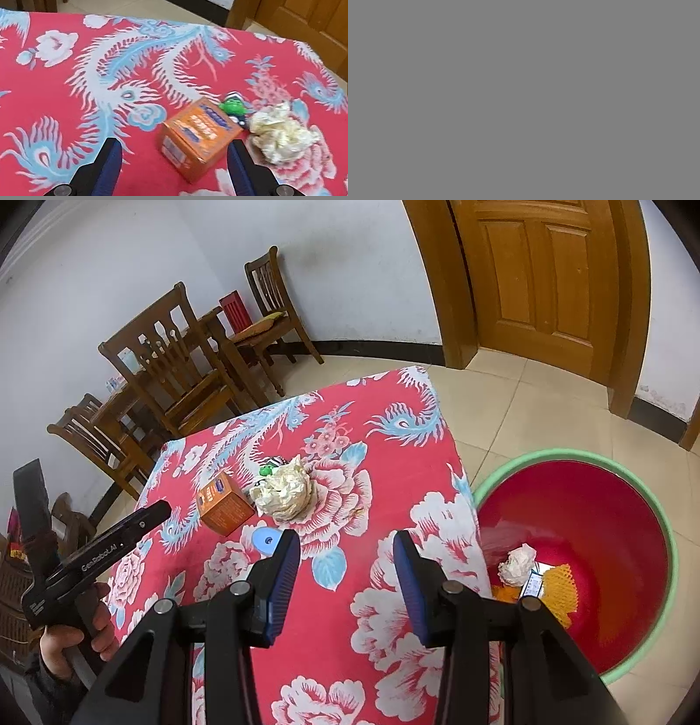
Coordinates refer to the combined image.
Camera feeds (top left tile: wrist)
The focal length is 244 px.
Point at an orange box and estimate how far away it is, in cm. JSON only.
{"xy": [200, 138], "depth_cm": 17.5}
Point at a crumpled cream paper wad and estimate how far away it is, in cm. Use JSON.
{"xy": [284, 136], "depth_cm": 19.6}
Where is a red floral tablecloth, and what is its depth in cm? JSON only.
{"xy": [32, 111], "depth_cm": 21.3}
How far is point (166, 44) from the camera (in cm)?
32.6
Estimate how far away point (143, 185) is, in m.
0.18
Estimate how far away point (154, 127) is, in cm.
22.9
